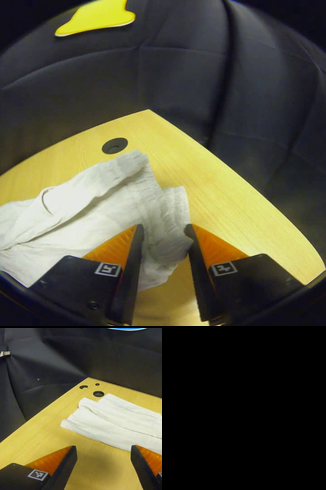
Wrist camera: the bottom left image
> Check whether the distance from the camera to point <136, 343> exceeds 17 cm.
Yes.
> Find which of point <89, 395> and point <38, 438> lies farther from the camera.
Point <89, 395>.
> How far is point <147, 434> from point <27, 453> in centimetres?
38.6 cm.
